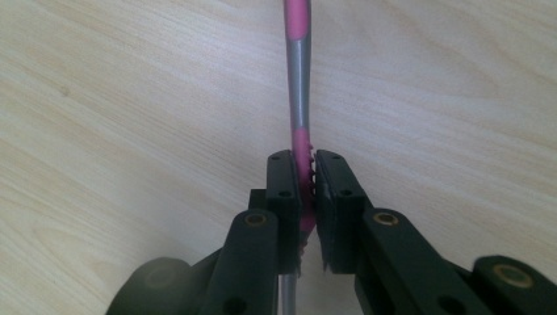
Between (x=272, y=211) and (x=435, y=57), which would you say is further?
(x=435, y=57)

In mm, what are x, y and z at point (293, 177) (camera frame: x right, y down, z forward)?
(5, 6, 88)

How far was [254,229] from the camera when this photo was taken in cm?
6.8

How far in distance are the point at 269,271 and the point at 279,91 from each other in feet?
0.34

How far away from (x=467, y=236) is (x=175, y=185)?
14.6 cm

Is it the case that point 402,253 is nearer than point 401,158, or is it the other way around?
point 402,253

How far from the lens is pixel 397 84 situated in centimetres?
13.5

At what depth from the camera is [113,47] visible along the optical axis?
0.16 metres

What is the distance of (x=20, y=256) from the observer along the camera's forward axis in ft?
0.55

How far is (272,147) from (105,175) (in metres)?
0.10

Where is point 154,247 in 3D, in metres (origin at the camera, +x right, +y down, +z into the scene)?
(-0.067, 0.049, 0.154)

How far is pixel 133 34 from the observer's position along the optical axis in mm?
155

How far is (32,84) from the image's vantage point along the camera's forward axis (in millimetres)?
165

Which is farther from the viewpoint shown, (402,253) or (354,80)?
(354,80)

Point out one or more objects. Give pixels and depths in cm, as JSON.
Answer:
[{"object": "pen", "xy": [297, 92], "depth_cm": 8.7}]

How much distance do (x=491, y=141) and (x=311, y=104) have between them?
8.4cm

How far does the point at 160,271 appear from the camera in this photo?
0.06 metres

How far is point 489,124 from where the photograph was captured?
0.13 m
